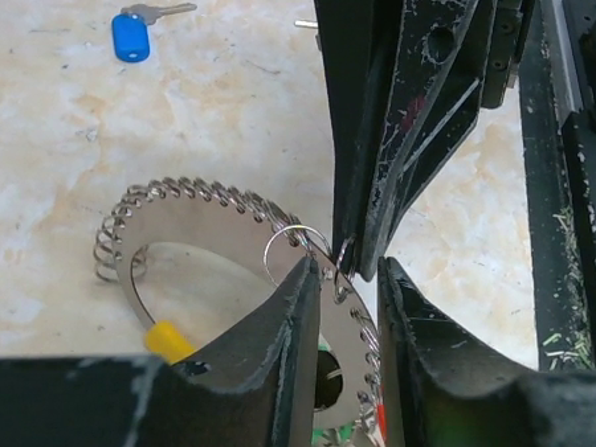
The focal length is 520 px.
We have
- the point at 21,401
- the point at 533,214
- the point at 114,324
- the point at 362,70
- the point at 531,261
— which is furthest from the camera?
the point at 533,214

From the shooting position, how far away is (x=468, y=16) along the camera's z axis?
0.409 feet

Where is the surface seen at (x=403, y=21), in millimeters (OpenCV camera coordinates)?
(28, -53, 133)

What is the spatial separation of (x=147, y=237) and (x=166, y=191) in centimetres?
3.0

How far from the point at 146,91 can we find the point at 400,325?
0.920 feet

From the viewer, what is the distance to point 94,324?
24.2cm

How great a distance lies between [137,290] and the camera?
0.25m

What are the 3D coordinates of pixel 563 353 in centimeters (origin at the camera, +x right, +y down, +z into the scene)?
(14.6, 7.2, 27.5)

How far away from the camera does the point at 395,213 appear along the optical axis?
0.572ft

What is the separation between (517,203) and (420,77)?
0.21 m

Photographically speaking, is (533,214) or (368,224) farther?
(533,214)

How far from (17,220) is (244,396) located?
0.864 ft

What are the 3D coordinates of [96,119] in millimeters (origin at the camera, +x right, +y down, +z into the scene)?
(-118, -61, 312)

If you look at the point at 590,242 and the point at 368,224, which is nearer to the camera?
the point at 368,224

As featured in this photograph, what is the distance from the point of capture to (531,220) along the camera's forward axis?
0.33 meters

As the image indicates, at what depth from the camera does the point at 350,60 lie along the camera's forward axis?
0.474 ft

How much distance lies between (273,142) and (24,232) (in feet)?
0.46

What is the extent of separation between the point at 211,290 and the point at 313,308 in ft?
0.49

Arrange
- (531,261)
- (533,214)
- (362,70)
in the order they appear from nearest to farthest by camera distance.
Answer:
(362,70)
(531,261)
(533,214)

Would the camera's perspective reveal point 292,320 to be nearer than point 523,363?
Yes

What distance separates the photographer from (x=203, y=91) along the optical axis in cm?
33.7

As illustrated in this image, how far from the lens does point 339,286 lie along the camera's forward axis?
0.17 m

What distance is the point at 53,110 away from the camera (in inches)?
12.33
